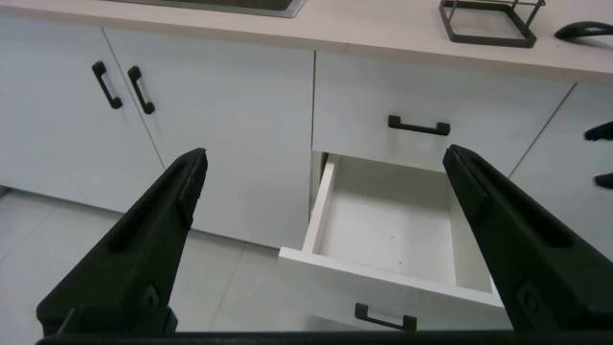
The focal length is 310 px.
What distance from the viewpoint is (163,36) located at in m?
0.524

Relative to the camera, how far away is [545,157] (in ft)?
1.711

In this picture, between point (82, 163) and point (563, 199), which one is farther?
point (82, 163)

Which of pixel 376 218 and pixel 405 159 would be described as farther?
pixel 376 218

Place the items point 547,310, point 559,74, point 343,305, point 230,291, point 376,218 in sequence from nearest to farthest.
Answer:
point 547,310, point 559,74, point 343,305, point 376,218, point 230,291

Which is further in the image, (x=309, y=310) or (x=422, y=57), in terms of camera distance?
(x=309, y=310)

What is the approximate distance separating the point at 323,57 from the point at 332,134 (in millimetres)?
152

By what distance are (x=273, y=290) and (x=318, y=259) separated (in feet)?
1.870

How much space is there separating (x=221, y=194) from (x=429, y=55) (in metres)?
0.586

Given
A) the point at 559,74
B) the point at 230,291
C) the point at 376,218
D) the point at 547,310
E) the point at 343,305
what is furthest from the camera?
the point at 230,291

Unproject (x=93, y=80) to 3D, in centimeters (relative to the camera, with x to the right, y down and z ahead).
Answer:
(-44.2, -19.6, 63.7)

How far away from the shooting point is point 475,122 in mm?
507

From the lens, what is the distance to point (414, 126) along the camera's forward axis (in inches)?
20.44

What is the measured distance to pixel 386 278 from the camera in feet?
1.389

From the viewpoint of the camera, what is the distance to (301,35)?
1.515 feet

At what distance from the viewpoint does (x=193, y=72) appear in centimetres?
56.1

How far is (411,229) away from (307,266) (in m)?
0.352

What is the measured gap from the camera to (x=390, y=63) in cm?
46.9

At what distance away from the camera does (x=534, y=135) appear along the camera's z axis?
499mm

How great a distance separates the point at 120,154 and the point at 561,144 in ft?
3.088

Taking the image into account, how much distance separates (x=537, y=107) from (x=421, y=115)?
0.167 m

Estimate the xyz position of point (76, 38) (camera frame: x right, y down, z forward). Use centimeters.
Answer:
(-42.8, -25.3, 57.0)

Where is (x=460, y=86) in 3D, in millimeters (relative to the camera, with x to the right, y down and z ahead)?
(235, -135, 471)
